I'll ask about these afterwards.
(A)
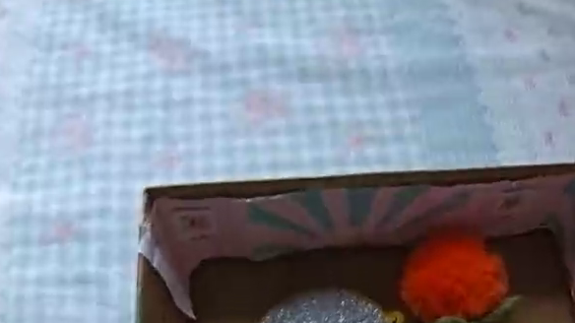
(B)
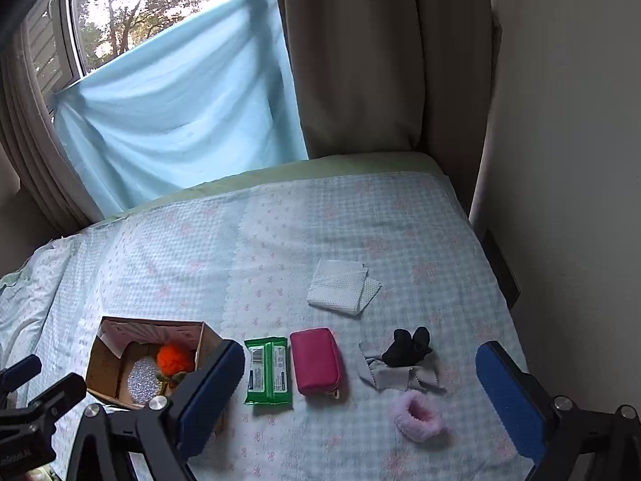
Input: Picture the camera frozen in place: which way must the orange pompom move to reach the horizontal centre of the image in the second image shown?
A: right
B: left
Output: A
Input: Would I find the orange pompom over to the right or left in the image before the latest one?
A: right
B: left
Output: A
